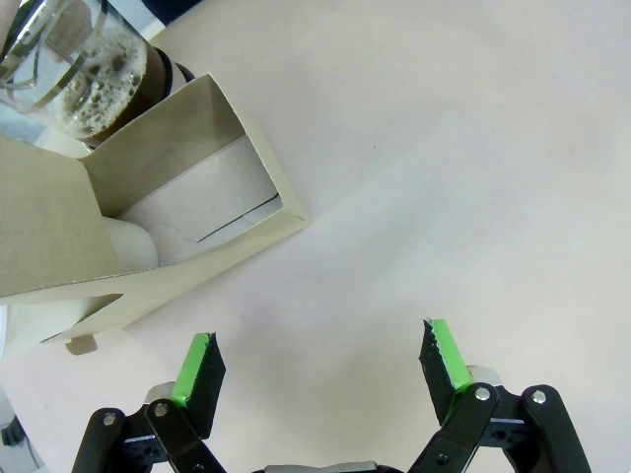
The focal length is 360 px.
* **camera range to point (x=538, y=192):** 22 cm
* **distance from camera to point (x=359, y=353):** 23 cm
* **point (x=531, y=347) → the matte cardboard carrier at (x=188, y=211) length:** 27 cm
